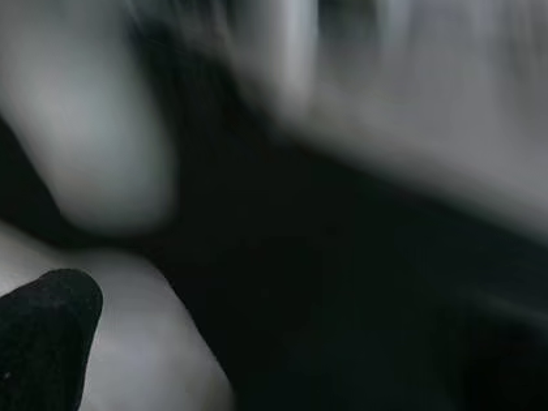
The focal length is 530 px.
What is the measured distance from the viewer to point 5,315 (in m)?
0.07

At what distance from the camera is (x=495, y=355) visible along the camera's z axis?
0.08 meters

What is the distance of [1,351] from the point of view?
0.06 m

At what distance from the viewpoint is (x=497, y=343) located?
82mm

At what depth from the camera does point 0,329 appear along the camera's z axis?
6.9 centimetres

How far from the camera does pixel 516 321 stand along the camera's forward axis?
81mm
